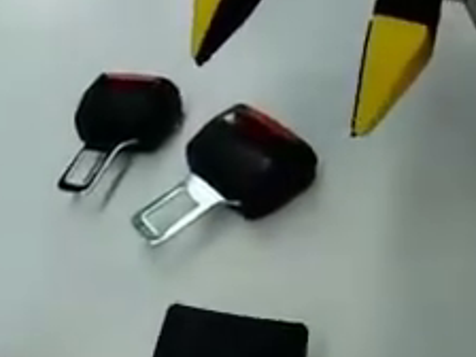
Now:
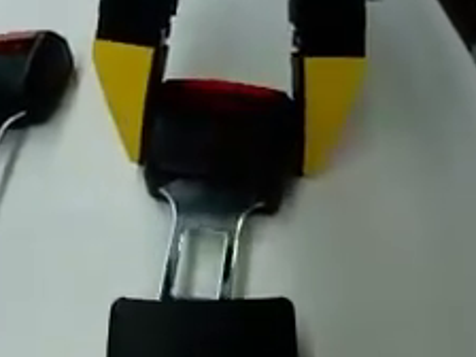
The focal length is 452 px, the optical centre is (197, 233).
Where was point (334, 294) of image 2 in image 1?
[359, 321]
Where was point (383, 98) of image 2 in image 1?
[434, 169]
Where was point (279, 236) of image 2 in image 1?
[323, 269]
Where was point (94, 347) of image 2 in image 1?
[158, 328]
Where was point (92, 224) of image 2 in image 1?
[176, 235]
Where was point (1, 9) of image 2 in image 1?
[125, 49]
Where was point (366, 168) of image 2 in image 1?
[407, 225]
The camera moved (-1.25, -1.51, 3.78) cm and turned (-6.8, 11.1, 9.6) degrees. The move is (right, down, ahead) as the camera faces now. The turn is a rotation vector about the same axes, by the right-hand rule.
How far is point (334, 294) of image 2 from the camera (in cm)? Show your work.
In image 1: (359, 321)
Lens distortion: too large to triangulate
Depth by eye ≈ 15.0 cm
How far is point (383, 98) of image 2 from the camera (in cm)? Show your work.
In image 1: (434, 169)
Lens distortion: too large to triangulate
Depth by eye ≈ 19.0 cm
